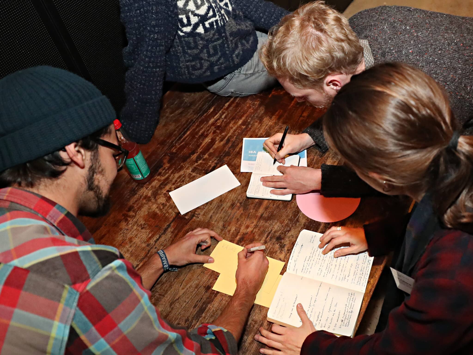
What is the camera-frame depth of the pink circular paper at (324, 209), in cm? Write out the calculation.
Edges: (295, 198), (358, 206)
True size across the line of sight ≈ 25.5 cm
Apparent size = sqrt((358 - 295)^2 + (206 - 198)^2) = 64 px
Focal length ≈ 360 px
Depth = focal length * true size / apparent size = 360 * 25.5 / 64 = 143.4 cm
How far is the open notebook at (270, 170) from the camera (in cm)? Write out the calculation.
Edges: (246, 192), (291, 196)
True size across the line of sight ≈ 20.6 cm
Apparent size = sqrt((291 - 246)^2 + (196 - 192)^2) = 45 px
Depth = focal length * true size / apparent size = 360 * 20.6 / 45 = 164.8 cm
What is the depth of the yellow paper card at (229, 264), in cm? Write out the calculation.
Edges: (203, 264), (271, 290)
True size across the line of sight ≈ 27.5 cm
Apparent size = sqrt((271 - 203)^2 + (290 - 264)^2) = 73 px
Depth = focal length * true size / apparent size = 360 * 27.5 / 73 = 135.6 cm
